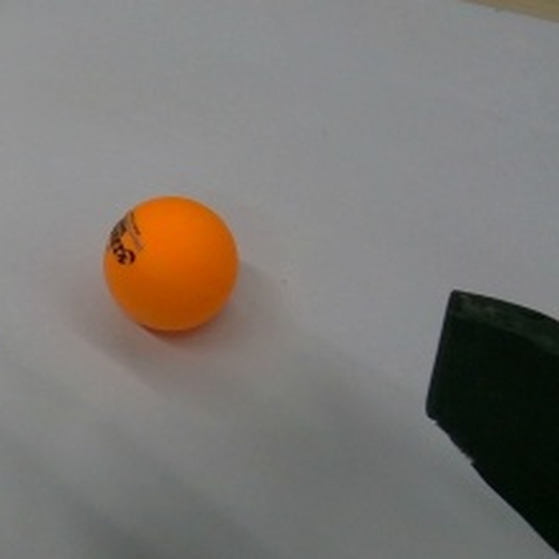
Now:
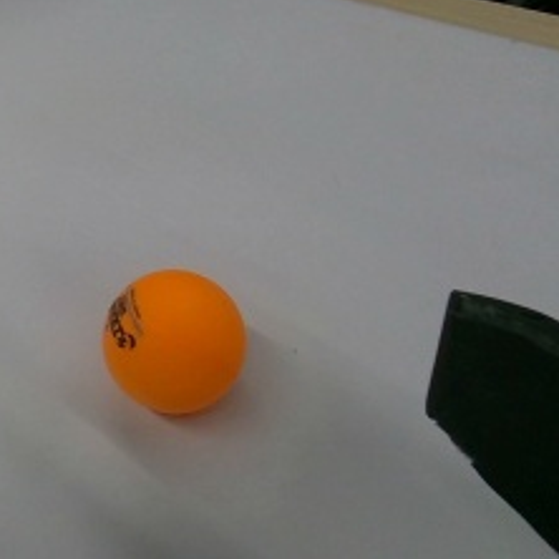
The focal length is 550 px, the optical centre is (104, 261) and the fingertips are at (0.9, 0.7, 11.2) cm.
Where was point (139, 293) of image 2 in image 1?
[139, 215]
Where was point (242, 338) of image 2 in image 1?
[235, 261]
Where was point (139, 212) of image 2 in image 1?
[139, 161]
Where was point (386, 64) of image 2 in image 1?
[379, 31]
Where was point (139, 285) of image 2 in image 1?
[139, 209]
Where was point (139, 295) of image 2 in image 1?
[139, 217]
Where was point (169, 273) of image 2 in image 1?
[168, 199]
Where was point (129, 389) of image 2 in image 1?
[127, 302]
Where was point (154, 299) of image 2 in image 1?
[153, 220]
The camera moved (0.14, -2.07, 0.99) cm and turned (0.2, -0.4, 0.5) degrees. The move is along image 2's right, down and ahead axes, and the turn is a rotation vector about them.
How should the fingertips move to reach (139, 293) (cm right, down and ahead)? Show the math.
Same point in image 1: (139, 215)
Lens distortion: small
Without the rotation = (139, 215) rotated by (-0.2, 0.4, -0.5) degrees = (142, 217)
Parallax in y = 217 - 293 = -76 px
Pixels from centre = 217 - 261 = -44 px
Depth = (focal length * move down - pixels from centre * move ahead) / parallax = (550 * (-2.07) - (-44) * 0.99) / (-76) = (-1138.5 - (-43.56)) / (-76) = -1094.94 / (-76) = 14.4 cm
Right of the camera = (x - centre x) * depth / focal length = (139 - 104) * 14.4 / 550 = 0.9 cm
Down from the camera = (y - centre y) * depth / focal length = (293 - 261) * 14.4 / 550 = 0.8 cm
Offset = (right, down, depth) - fingertips = (0.9, 0.8, 14.4) - (0.9, 0.7, 11.2) = (0.0, 0.1, 3.2) cm
Between the fingers? no
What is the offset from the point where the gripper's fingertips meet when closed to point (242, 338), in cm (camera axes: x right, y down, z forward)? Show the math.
Same point in image 1: (235, 261)
Lens distortion: small
Without the rotation = (235, 261) rotated by (-0.2, 0.4, -0.5) degrees = (239, 262)
Parallax in y = 262 - 338 = -76 px
Pixels from centre = 262 - 261 = 1 px
Depth = (focal length * move down - pixels from centre * move ahead) / parallax = (550 * (-2.07) - 1 * 0.99) / (-76) = (-1138.5 - 0.99) / (-76) = -1139.49 / (-76) = 15.0 cm
Right of the camera = (x - centre x) * depth / focal length = (242 - 104) * 15.0 / 550 = 3.8 cm
Down from the camera = (y - centre y) * depth / focal length = (338 - 261) * 15.0 / 550 = 2.1 cm
Offset = (right, down, depth) - fingertips = (3.8, 2.1, 15.0) - (0.9, 0.7, 11.2) = (2.9, 1.4, 3.8) cm
Between the fingers? no
